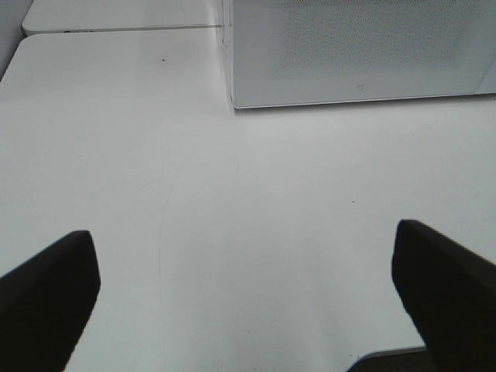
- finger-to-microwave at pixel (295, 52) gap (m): 0.408
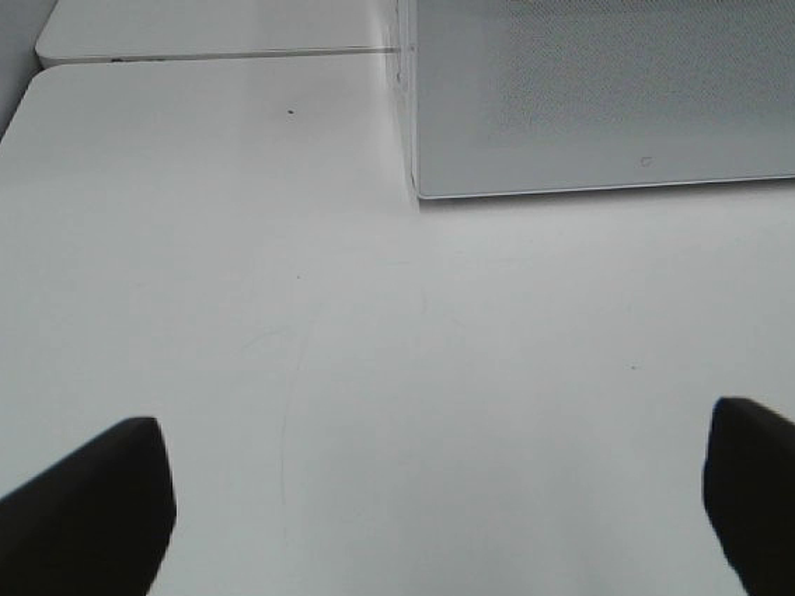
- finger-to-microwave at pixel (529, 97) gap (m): 0.386
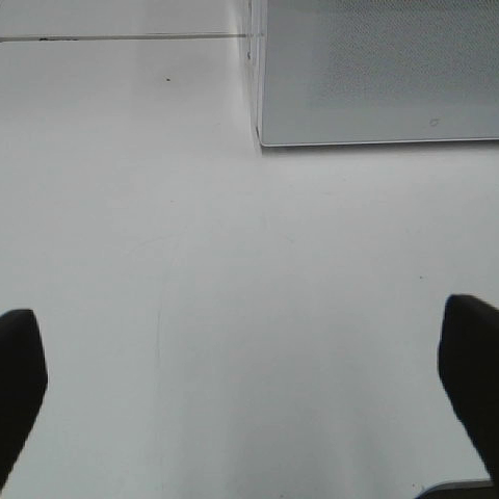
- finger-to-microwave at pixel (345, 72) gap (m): 0.411
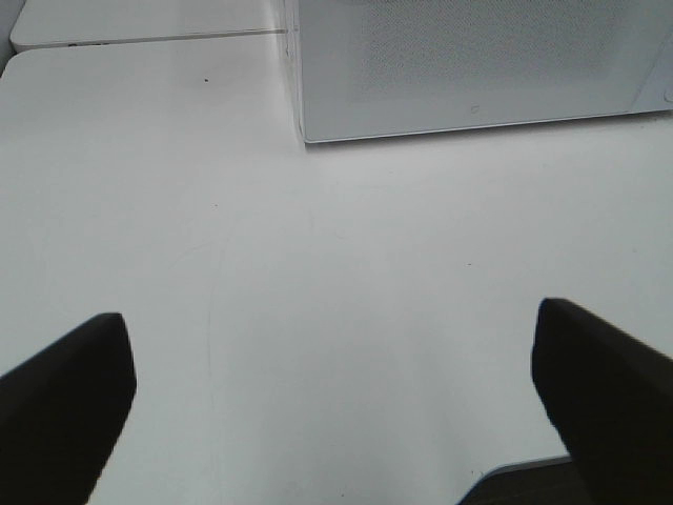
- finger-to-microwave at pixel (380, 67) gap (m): 0.409
